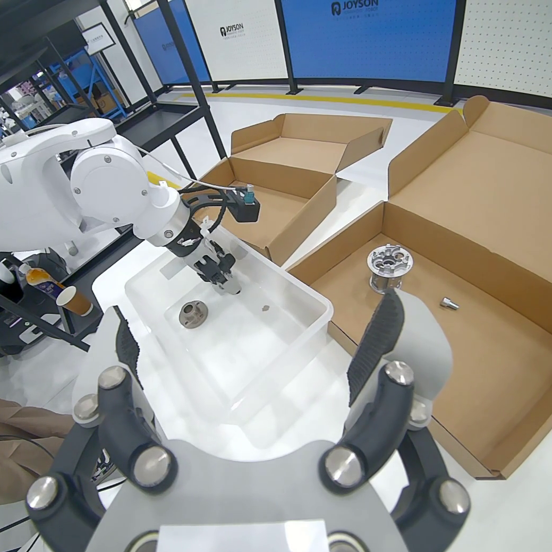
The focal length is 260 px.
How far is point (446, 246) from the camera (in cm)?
36.7
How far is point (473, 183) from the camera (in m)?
0.36
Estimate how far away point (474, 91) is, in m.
1.42
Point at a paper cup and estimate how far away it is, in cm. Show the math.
Location: (69, 298)
Opposite edges: (62, 291), (86, 315)
Apparent size = √((86 − 62)² + (315 − 291)²) = 34 px
Real size ≈ 11.2 cm
Distance = focal length × real size / apparent size = 260 × 11.2 / 34 = 85.6 cm
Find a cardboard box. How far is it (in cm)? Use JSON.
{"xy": [291, 156], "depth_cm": 59.2}
